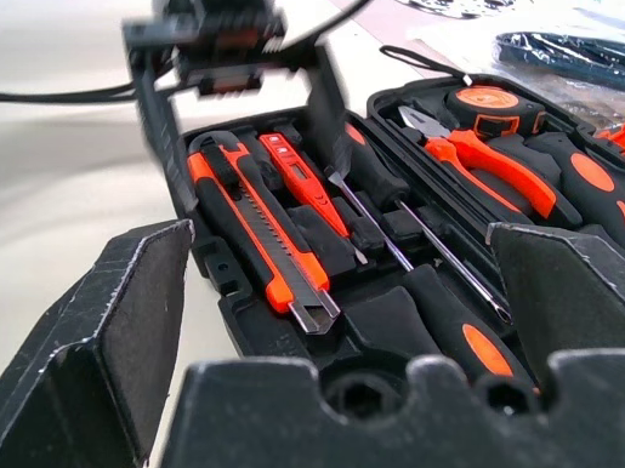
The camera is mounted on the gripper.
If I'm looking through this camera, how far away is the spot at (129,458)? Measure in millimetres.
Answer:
67 mm.
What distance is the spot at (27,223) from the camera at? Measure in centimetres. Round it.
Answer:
27 cm.
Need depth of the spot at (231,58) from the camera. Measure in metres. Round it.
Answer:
0.23 m.
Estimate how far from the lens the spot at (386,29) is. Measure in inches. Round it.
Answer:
21 in.
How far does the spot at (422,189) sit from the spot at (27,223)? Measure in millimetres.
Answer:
232 mm.
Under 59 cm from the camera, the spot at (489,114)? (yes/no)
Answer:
Yes.
